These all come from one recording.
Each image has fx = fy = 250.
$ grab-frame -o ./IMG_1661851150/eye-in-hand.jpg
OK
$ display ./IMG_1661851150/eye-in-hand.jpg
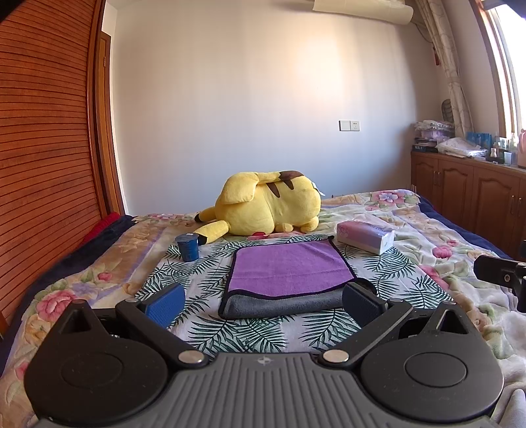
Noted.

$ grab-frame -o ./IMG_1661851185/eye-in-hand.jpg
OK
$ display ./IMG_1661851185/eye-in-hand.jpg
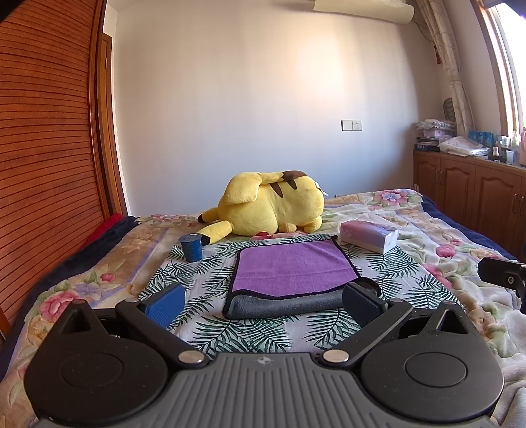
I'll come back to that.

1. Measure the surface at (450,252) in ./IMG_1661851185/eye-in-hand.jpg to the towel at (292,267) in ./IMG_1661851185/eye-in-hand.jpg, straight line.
That's roughly 19.6 in.
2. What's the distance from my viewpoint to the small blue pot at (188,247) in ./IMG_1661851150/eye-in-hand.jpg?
25.5 in.
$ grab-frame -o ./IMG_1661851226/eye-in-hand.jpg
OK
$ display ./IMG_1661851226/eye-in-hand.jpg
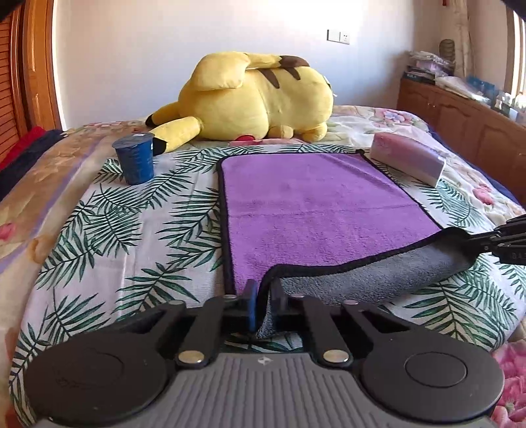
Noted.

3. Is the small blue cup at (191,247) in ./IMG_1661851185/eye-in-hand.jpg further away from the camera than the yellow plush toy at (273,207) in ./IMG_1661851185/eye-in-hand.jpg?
Nope.
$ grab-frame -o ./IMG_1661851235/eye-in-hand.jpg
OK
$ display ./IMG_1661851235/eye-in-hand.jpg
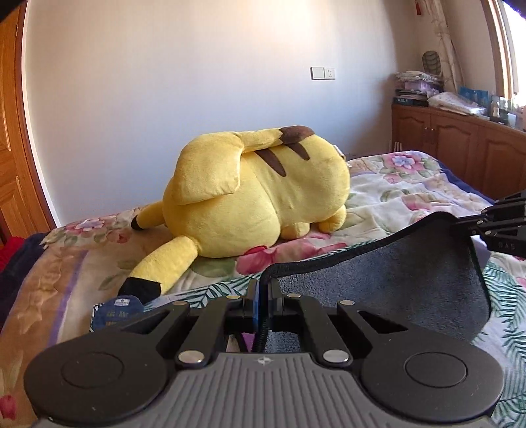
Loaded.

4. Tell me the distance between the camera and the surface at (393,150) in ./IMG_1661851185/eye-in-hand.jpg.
About 70.1 in from the camera.
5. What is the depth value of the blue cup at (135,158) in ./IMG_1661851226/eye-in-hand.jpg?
Roughly 12.1 in from the viewpoint.
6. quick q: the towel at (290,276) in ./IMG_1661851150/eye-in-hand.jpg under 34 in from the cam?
Yep.
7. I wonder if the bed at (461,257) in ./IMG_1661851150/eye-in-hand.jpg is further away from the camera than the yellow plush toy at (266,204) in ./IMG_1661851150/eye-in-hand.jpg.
Nope.
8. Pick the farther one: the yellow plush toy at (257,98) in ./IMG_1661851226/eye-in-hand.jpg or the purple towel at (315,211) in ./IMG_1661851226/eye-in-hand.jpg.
Looks like the yellow plush toy.
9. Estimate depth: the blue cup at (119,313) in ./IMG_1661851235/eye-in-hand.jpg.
Around 9.0 in.
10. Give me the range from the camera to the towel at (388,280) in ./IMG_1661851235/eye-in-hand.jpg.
Close to 7.8 in.
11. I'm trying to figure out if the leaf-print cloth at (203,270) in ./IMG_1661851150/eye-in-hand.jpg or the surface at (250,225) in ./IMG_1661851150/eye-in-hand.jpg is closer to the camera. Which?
The leaf-print cloth at (203,270) in ./IMG_1661851150/eye-in-hand.jpg is closer to the camera.
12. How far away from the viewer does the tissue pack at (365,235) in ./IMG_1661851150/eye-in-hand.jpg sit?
I'd estimate 25.0 in.
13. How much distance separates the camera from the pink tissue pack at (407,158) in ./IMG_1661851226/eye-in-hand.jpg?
Estimated at 15.9 in.
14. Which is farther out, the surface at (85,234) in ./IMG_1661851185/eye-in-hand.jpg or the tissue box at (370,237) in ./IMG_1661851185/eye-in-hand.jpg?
The surface at (85,234) in ./IMG_1661851185/eye-in-hand.jpg is farther.
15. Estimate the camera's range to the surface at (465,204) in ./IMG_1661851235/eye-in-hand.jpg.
I'd estimate 21.1 in.
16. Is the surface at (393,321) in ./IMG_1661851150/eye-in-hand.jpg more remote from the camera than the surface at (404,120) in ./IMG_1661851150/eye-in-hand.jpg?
Nope.
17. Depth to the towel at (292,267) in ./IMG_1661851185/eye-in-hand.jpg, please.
23.2 in or so.
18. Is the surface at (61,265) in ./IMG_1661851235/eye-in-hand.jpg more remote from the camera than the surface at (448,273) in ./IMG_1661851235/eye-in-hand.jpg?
Yep.
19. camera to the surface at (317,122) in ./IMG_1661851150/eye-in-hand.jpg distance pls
The depth is 68.1 in.
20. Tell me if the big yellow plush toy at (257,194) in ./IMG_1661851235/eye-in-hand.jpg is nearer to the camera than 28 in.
Yep.
